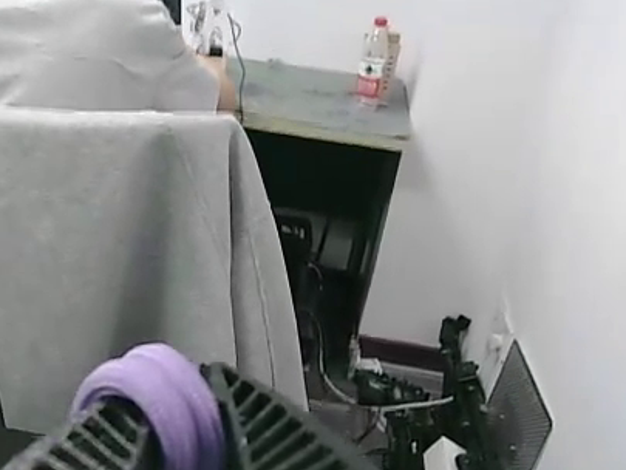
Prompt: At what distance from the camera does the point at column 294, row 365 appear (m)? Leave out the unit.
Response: 0.85

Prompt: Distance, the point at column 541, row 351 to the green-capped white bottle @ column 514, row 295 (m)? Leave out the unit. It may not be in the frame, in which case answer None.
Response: None

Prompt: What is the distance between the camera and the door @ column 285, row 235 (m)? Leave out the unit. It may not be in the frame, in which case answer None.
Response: None

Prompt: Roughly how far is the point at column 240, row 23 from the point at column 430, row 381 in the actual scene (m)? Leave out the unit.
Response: 1.18

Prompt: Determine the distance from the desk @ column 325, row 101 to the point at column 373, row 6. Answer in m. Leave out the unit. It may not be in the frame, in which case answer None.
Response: 0.36

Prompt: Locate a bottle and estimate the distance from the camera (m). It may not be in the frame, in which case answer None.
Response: column 374, row 54, 1.89 m

